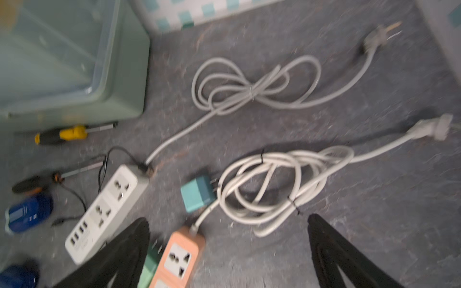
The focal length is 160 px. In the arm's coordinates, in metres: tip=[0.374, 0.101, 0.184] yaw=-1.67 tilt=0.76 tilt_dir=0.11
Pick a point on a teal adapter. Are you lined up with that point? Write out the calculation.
Teal adapter: pixel (198, 194)
Spot straight below the gripper: (247, 205)
Gap right in the picture ≈ -0.077 m
Gap up in the picture ≈ 0.013 m
Picture right, in the arm's axes = (cos(yaw), sin(yaw)) = (cos(-1.67), sin(-1.67)) = (-0.099, -0.995)
Picture up, in the arm's axes = (-sin(yaw), cos(yaw)) = (0.995, -0.099)
Move = gap right * picture right + gap up * picture up = -0.077 * (-0.099, -0.995) + 0.013 * (0.995, -0.099) = (0.021, 0.075) m
Target = tip + move = (0.374, 0.101) + (0.021, 0.075) = (0.395, 0.176) m
Length of the move = sqrt(0.021^2 + 0.075^2) = 0.078 m
Lined up (within 0.02 m)? 0.078 >= 0.02, so no
